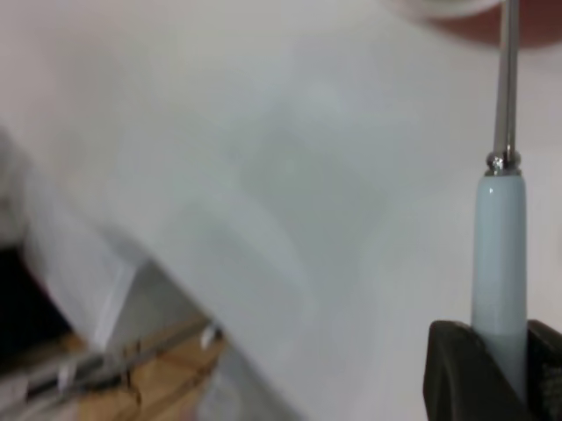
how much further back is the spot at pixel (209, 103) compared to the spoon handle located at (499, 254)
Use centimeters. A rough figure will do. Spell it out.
Twenty-three centimetres
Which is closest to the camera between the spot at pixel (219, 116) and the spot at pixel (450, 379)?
The spot at pixel (450, 379)
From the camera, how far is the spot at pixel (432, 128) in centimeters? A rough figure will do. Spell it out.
Twenty-six centimetres
